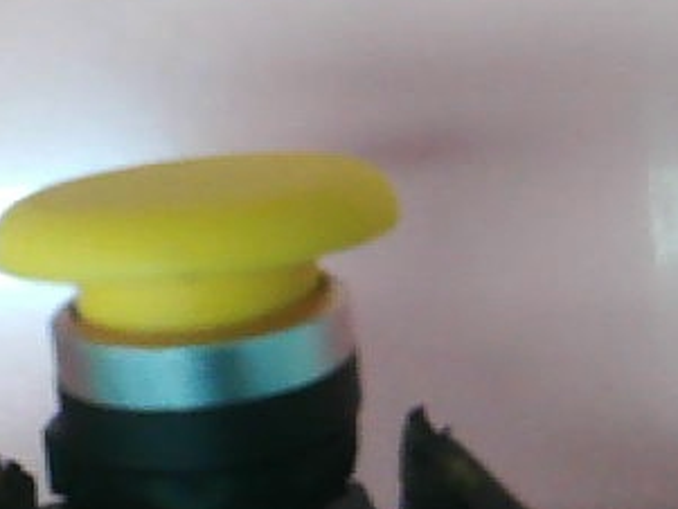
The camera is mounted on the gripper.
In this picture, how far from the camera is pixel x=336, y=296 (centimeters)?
approximately 10.6 centimeters
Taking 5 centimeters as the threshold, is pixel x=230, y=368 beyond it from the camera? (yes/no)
yes
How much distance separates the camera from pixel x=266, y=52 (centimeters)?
approximately 20.1 centimeters
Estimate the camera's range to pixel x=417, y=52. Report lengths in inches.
approximately 8.0 inches
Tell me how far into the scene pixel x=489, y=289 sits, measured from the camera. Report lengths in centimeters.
approximately 20.8 centimeters
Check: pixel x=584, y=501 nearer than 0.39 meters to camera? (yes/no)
yes
